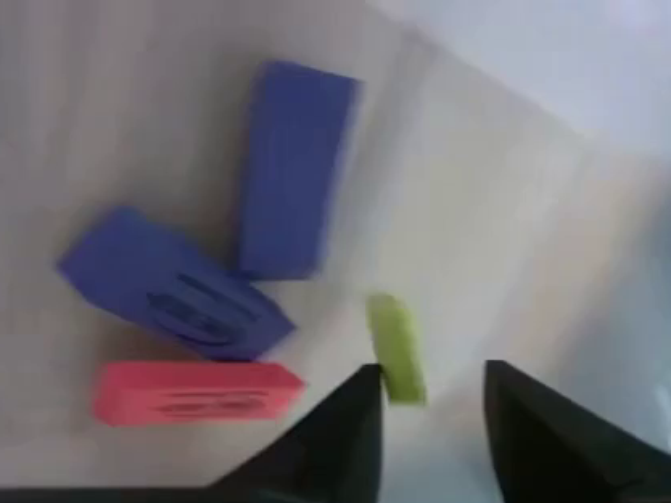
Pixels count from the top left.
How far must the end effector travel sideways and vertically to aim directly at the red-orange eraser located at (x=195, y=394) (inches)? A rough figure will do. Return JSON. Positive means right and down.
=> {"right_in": -2, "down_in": 0}
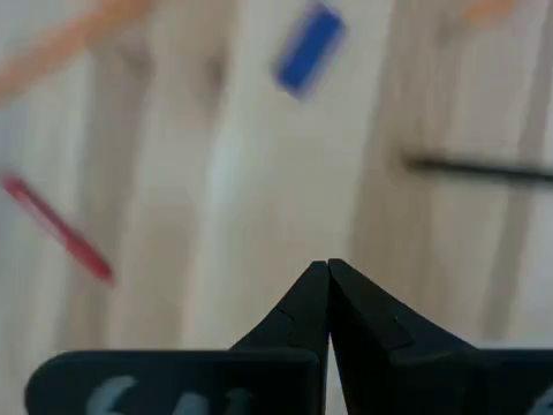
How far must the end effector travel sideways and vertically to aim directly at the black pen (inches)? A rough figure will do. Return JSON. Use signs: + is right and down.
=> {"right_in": 5, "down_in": 0}
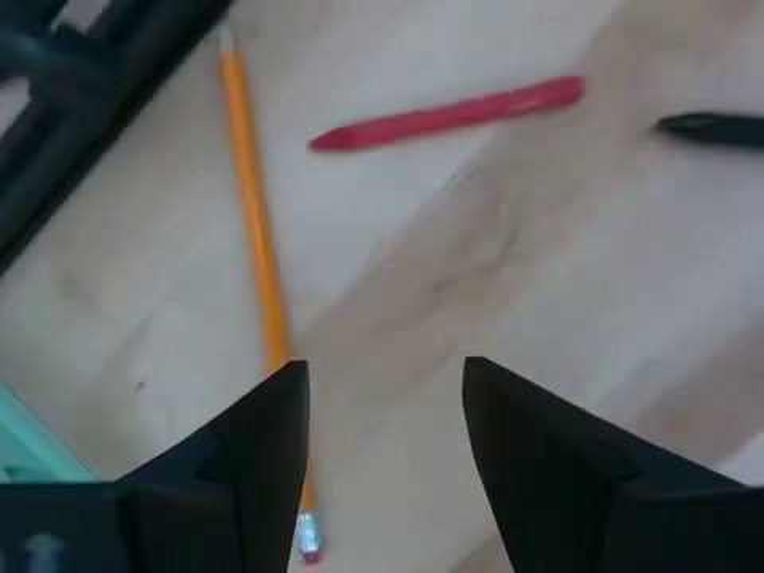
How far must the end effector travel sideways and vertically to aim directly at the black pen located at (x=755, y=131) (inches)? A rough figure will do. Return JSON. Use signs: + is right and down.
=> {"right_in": 5, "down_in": -2}
